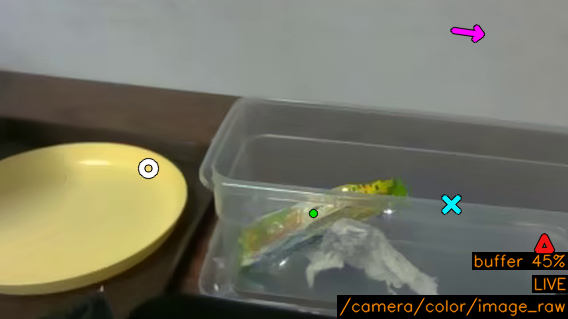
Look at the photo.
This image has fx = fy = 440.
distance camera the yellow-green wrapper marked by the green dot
about 27.8 centimeters
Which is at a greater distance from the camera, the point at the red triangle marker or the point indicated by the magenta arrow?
the point indicated by the magenta arrow
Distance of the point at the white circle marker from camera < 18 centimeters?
nope
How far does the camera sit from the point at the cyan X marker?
about 25.1 centimeters
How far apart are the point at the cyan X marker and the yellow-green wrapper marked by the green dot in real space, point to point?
about 8.4 centimeters
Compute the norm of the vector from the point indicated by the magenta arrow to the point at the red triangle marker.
about 34.9 centimeters
